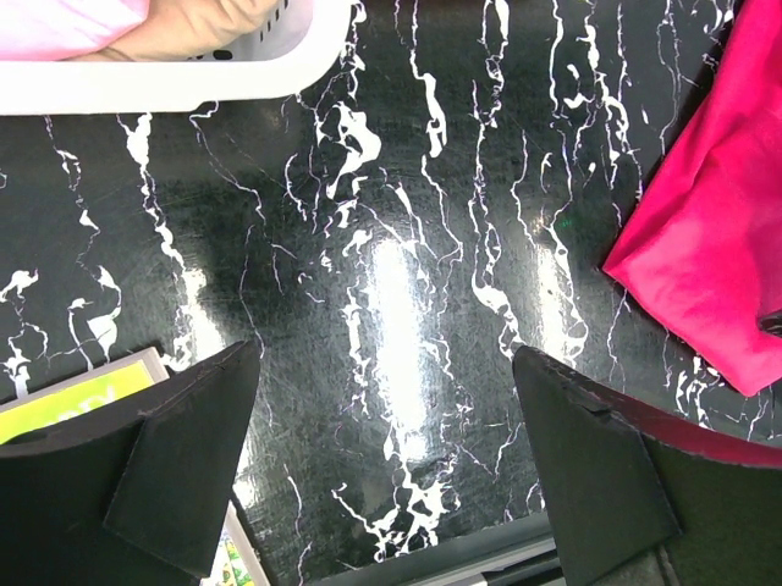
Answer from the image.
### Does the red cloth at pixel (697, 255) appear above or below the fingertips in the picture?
In the picture, the red cloth at pixel (697, 255) is above the fingertips.

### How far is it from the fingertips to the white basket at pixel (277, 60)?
Approximately 4.9 in.

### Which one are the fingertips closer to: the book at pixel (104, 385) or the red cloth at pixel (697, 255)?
Closer one's the book.

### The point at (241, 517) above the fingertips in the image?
No.

